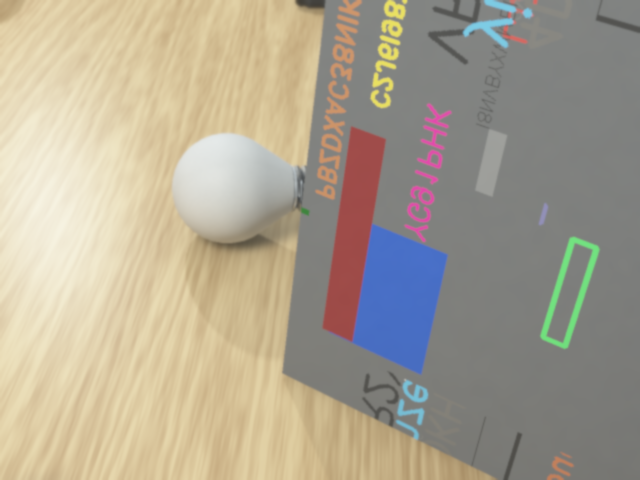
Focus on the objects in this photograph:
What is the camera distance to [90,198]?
302 mm

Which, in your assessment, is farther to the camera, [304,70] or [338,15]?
[304,70]

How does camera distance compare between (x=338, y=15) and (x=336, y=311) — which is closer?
(x=338, y=15)

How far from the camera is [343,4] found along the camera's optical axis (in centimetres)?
18.9

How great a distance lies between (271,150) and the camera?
0.339 meters

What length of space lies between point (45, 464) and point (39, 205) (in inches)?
4.10

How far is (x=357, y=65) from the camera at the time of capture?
0.194m

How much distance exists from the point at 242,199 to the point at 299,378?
2.20 inches

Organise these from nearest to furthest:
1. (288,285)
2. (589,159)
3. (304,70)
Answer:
(589,159), (288,285), (304,70)

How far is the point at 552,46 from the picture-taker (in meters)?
0.171

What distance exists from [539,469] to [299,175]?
4.41 inches

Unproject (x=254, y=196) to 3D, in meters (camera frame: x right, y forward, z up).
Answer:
(-0.018, 0.272, 0.012)

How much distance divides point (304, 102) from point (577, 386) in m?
0.199

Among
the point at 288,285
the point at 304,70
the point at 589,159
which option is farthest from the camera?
the point at 304,70

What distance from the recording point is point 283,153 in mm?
338

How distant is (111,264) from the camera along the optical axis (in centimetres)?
27.5

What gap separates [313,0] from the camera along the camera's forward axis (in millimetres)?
449

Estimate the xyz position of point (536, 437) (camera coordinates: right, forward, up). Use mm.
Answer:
(46, 212, -42)

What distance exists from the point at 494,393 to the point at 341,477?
0.128 ft

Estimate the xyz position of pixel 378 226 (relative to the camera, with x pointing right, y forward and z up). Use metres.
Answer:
(0.012, 0.208, 0.003)

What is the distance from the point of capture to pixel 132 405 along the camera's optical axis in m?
0.231

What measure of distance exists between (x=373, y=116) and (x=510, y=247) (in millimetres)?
38

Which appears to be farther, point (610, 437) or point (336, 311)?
point (336, 311)
